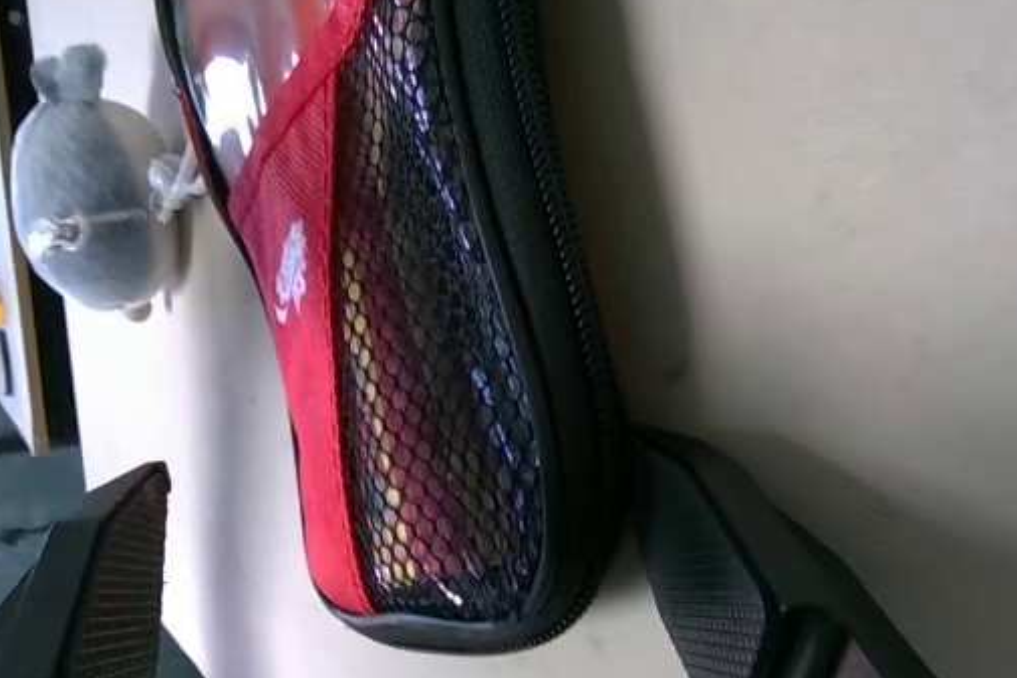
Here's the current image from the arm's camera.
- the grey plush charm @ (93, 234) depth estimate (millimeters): 319
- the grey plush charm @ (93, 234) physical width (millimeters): 56
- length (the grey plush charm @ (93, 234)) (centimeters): 10.6
